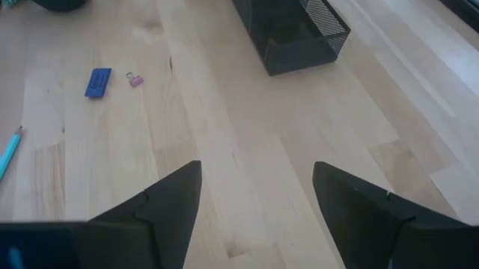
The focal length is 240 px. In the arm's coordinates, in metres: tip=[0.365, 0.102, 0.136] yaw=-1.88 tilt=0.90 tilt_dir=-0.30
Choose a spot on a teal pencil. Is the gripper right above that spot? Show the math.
Teal pencil: at (12, 146)
Going straight down, the gripper lands at: (251, 229)
Gap right in the image ≈ -0.261 m
Gap up in the image ≈ 0.084 m
Image right, in the arm's axes = (cos(yaw), sin(yaw)) = (cos(-1.88), sin(-1.88)) = (-0.304, -0.953)
Image up, in the arm's axes = (-sin(yaw), cos(yaw)) = (0.953, -0.304)
Move = gap right × image right + gap up × image up = -0.261 × (-0.304, -0.953) + 0.084 × (0.953, -0.304) = (0.159, 0.223) m
Target = tip + move = (0.365, 0.102) + (0.159, 0.223) = (0.524, 0.325) m
Distance to move = √(0.159² + 0.223²) = 0.274 m
Lined up (within 0.02 m)? 0.274 ≥ 0.02, so no
